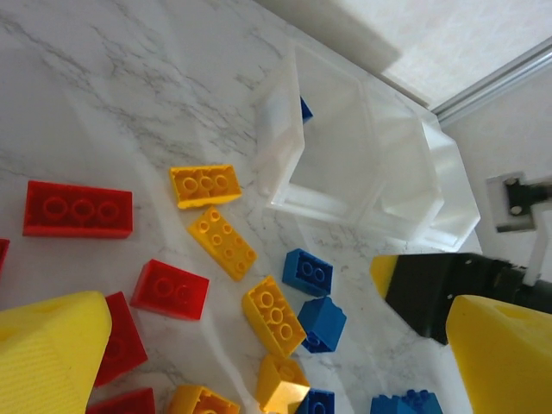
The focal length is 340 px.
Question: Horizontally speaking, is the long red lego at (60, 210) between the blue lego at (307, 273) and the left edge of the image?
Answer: Yes

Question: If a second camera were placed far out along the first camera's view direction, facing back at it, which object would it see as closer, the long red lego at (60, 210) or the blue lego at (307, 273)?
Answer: The blue lego

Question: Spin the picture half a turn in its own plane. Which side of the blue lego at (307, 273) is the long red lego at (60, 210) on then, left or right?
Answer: Right

